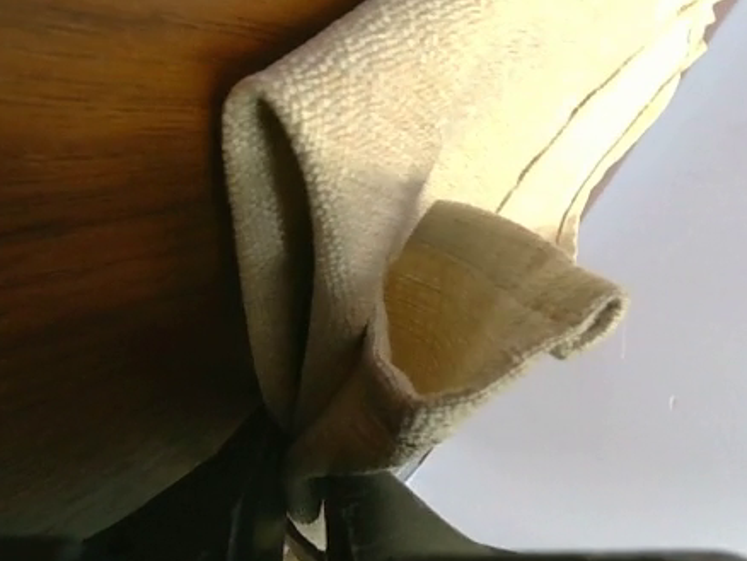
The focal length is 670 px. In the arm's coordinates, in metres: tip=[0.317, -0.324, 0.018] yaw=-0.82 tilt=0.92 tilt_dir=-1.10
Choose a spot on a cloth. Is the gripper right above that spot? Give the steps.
Cloth: at (464, 108)
Spot straight below the gripper: (286, 397)
Gap right in the image ≈ 0.042 m
Gap up in the image ≈ 0.060 m
Image right, in the arm's axes = (cos(yaw), sin(yaw)) = (cos(-0.82), sin(-0.82)) = (0.682, -0.731)
Image up, in the arm's axes = (-sin(yaw), cos(yaw)) = (0.731, 0.682)
Move = gap right · image right + gap up · image up = 0.042 · (0.682, -0.731) + 0.060 · (0.731, 0.682) = (0.073, 0.010) m
Goal = tip + move = (0.317, -0.324) + (0.073, 0.010) = (0.390, -0.314) m
Length of the move = √(0.073² + 0.010²) = 0.074 m
Lined up (within 0.02 m)? 0.074 ≥ 0.02, so no
